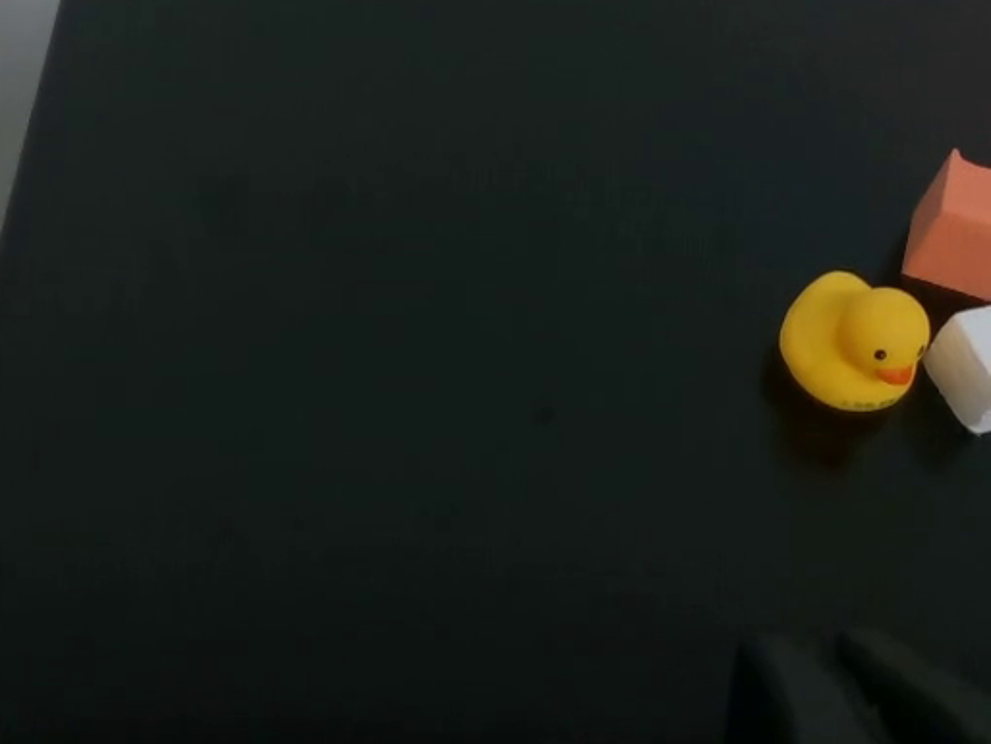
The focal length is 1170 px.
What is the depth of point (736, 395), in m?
0.464
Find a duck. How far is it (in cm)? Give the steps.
Pixel: (856, 339)
Edges: (830, 407), (871, 286)
Span in pixels = sqrt((871 - 830)**2 + (407 - 286)**2) = 128 px
True span ~ 4.9 cm
Distance from the camera = focal length * true span / span in pixels = 1170 * 4.9 / 128 = 44.8 cm
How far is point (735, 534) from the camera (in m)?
0.427
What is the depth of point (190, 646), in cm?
38.8
